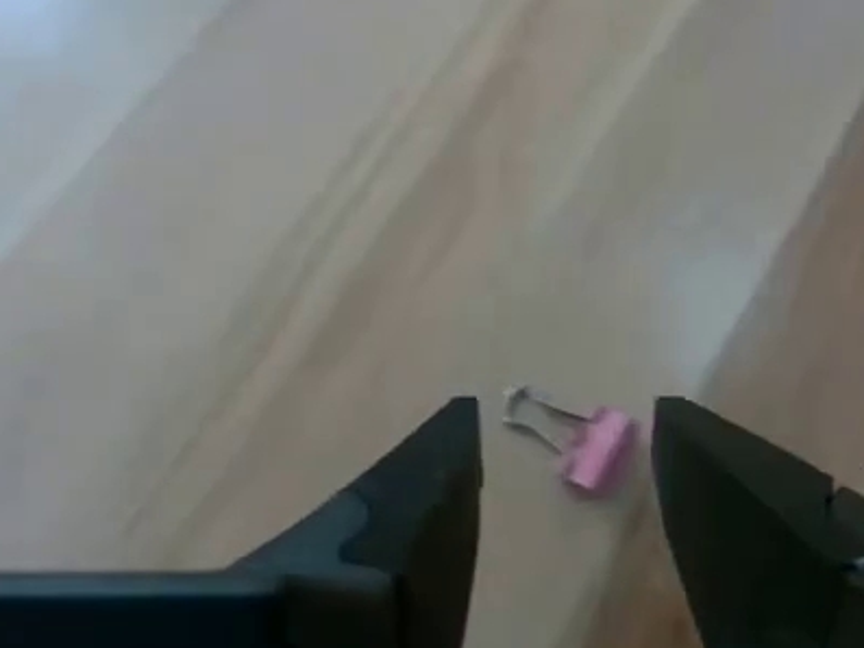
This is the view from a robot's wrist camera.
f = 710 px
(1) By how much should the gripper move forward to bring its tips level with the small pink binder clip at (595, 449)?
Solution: 0.023 m
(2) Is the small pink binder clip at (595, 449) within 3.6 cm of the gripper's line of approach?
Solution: Yes
